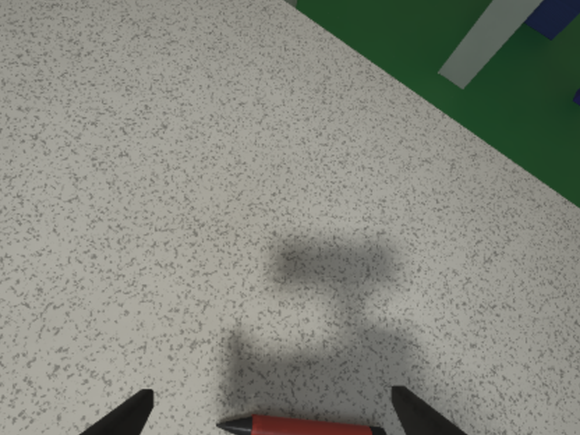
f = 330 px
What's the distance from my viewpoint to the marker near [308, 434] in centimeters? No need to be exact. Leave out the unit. 18
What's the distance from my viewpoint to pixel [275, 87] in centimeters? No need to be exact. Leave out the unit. 31
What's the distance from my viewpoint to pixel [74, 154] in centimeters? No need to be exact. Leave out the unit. 24
